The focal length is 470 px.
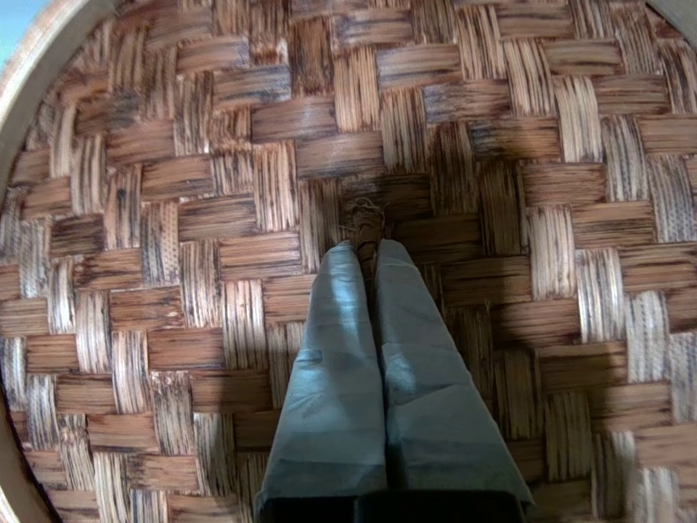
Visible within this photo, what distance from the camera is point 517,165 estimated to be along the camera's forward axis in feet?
0.49

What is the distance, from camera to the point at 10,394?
0.527 ft

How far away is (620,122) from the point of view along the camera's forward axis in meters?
0.15

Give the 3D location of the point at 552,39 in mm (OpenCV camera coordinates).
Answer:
(64, -71, 151)

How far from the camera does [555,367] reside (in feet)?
0.48

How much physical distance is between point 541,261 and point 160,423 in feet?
0.45

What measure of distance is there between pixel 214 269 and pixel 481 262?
88 millimetres

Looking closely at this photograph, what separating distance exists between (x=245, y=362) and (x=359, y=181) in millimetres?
71

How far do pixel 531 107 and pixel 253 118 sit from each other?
0.09 meters

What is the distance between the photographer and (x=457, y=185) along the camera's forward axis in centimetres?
15.1

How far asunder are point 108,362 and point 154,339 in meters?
0.02

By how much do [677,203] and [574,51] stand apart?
0.06m

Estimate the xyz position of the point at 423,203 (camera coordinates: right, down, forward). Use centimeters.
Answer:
(2.4, -1.9, 15.2)

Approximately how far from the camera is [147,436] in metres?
0.16

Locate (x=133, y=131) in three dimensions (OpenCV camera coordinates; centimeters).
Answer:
(-7.8, -4.7, 16.4)

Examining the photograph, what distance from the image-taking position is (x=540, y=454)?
14.3cm

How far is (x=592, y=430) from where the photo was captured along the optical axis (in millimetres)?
143

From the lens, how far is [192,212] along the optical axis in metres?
0.16
